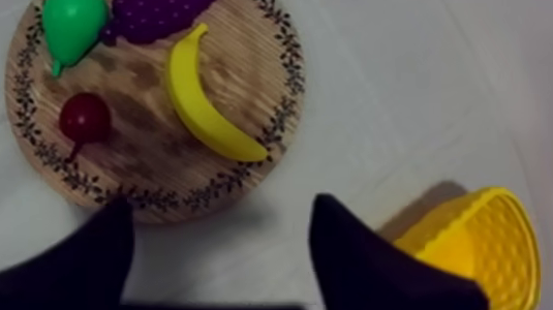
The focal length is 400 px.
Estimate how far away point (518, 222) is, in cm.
35.2
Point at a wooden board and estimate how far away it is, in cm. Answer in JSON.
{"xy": [152, 165], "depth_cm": 37.0}
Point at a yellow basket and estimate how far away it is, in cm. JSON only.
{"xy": [470, 238], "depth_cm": 42.6}
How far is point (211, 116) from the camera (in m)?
0.356
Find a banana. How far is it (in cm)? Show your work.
Position in the image: (208, 125)
Edges: (178, 41), (235, 159)
Size in pixels = sqrt((235 - 178)^2 + (159 - 41)^2) = 131 px
Physical size ≈ 12.2 cm
Distance = focal length * physical size / size in pixels = 400 * 12.2 / 131 = 37.3 cm
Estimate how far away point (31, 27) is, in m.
0.361
